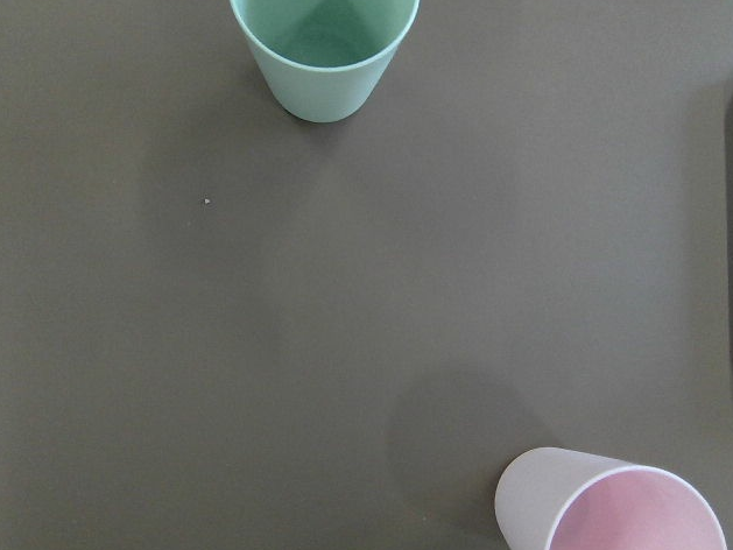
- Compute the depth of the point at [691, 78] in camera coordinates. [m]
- approx. 0.320 m
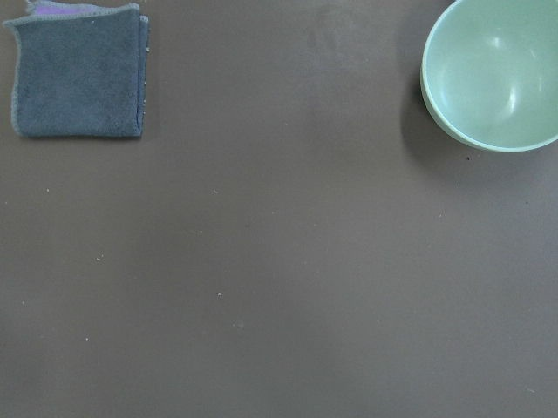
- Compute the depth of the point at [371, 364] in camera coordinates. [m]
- approx. 0.368 m
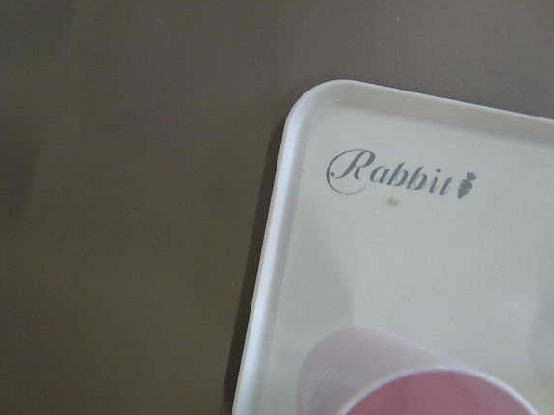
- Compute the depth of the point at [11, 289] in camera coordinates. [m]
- approx. 0.245 m
